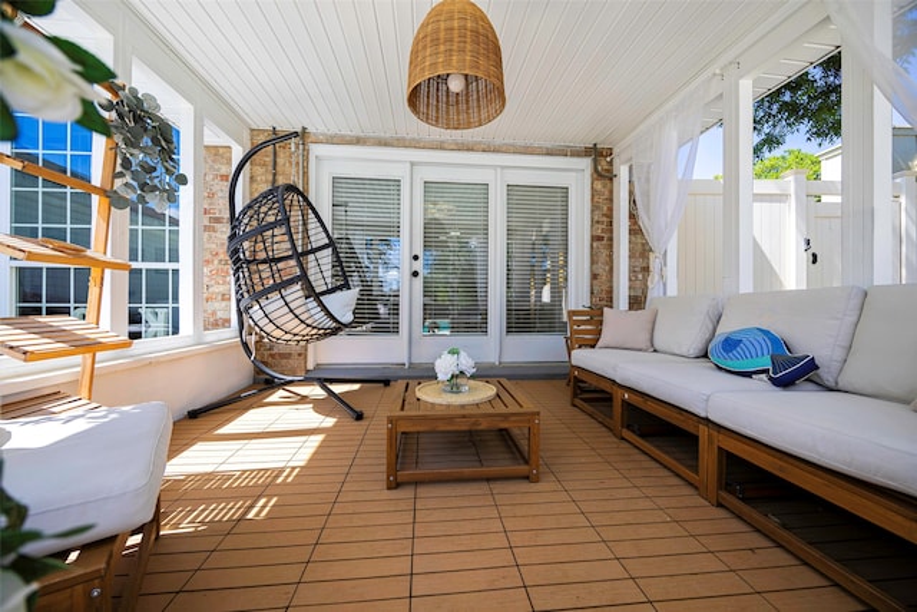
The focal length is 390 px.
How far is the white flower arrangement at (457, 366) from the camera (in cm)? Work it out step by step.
Edge pixels: (433, 365), (475, 365)
Actual span: about 21.3 cm
Apparent span = 475 - 433 = 42 px
Distance from the camera = focal length * actual span / apparent span = 390 * 21.3 / 42 = 197.8 cm
